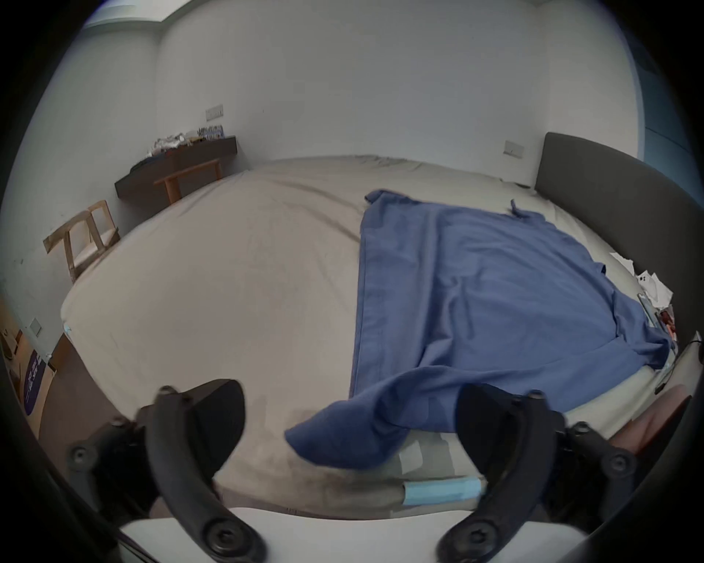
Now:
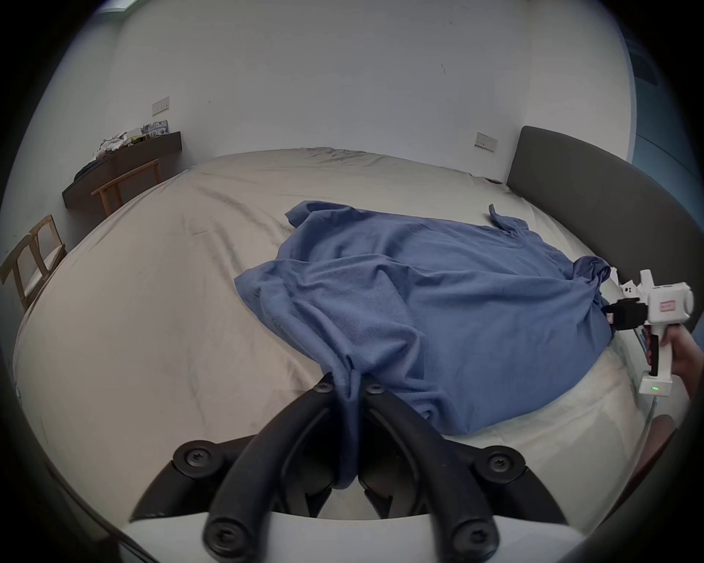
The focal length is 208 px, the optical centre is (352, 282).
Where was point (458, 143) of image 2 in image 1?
[488, 150]
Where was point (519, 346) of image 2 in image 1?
[524, 273]
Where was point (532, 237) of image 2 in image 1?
[547, 225]
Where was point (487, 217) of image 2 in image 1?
[509, 209]
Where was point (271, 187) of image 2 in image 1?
[340, 183]
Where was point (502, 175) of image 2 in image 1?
[530, 180]
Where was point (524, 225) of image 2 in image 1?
[542, 217]
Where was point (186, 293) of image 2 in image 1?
[306, 235]
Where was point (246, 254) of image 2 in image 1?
[343, 218]
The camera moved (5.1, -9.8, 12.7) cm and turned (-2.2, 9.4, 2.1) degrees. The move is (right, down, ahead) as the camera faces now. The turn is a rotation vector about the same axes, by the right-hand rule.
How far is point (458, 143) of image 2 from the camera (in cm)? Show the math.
In image 1: (488, 150)
Lens distortion: too large to triangulate
Estimated depth ~ 100.6 cm
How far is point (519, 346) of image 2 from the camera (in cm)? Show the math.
In image 1: (524, 273)
Lens distortion: too large to triangulate
Estimated depth ~ 16.1 cm
